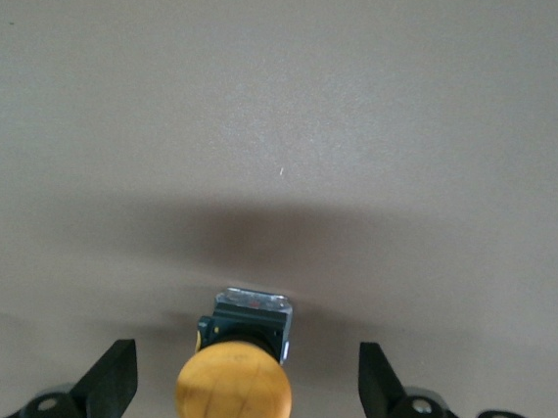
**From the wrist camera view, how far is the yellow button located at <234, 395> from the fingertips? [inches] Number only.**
1.7

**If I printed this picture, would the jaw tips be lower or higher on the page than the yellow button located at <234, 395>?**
higher

